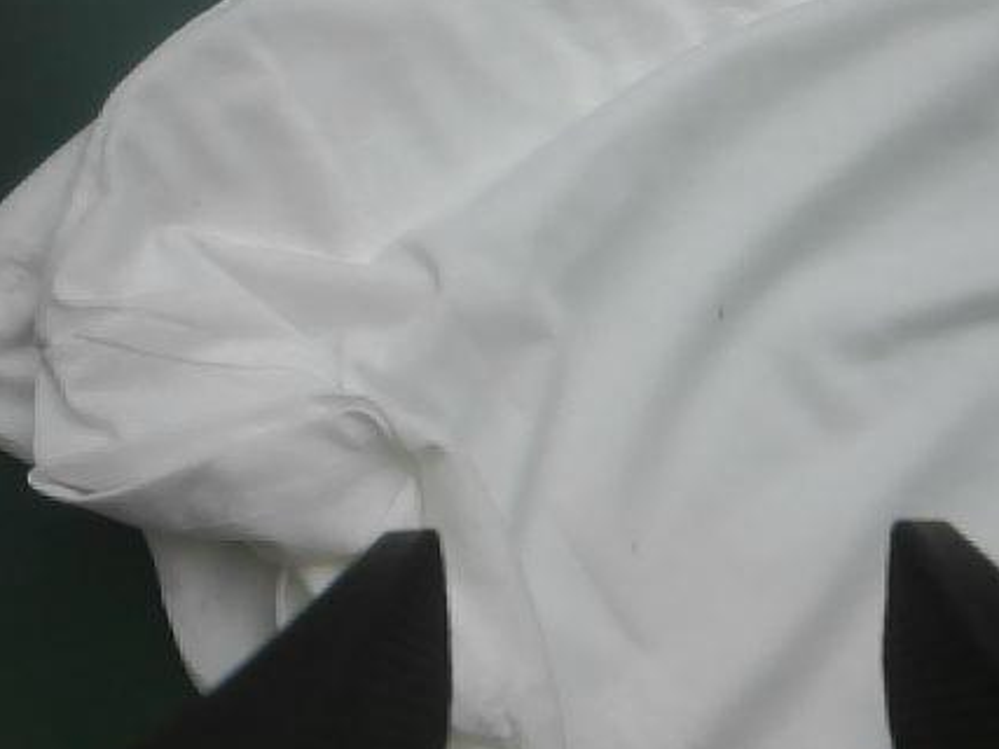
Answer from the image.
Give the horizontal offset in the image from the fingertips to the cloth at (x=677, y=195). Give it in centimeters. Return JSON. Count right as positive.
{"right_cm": 0.6}
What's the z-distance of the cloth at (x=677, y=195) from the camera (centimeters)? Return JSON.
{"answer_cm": 37.4}
